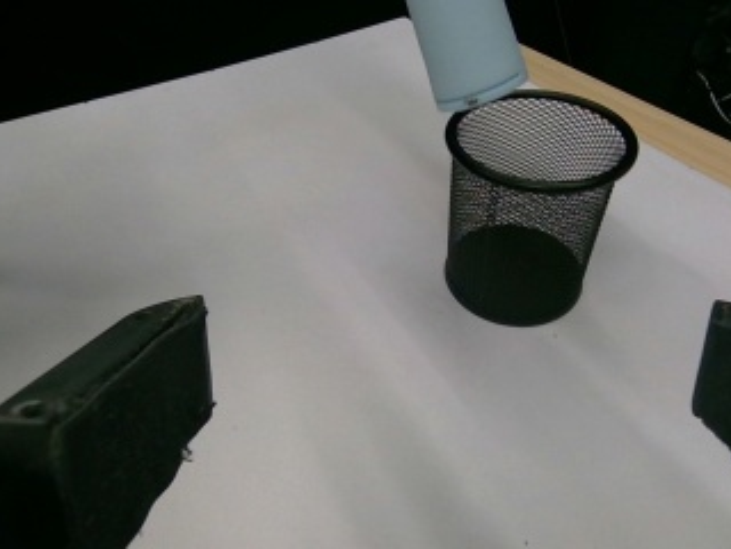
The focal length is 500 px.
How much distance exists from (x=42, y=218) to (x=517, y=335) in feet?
1.135

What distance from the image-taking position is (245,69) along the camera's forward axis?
536mm

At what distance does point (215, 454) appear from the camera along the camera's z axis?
0.791 feet

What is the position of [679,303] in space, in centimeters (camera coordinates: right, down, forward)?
(18.4, 1.7, 27.8)

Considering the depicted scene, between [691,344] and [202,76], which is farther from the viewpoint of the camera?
[202,76]

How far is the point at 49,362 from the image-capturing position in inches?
11.33

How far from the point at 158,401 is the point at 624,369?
0.244 metres

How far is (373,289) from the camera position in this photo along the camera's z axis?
0.998ft

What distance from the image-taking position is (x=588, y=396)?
242 millimetres

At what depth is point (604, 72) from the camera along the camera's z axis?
1.284 metres

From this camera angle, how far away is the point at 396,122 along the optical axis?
1.439 feet

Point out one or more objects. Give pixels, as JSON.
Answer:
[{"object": "black mesh cup", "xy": [535, 207]}, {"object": "brush handle", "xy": [467, 51]}]

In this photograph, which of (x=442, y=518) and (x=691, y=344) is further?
(x=691, y=344)

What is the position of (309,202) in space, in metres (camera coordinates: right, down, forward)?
(-0.040, -0.053, 0.369)

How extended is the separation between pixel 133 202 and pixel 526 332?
0.981 feet

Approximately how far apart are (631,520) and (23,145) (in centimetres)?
52.4

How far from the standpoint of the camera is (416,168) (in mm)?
387

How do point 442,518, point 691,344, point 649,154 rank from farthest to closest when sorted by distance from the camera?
point 649,154 → point 691,344 → point 442,518
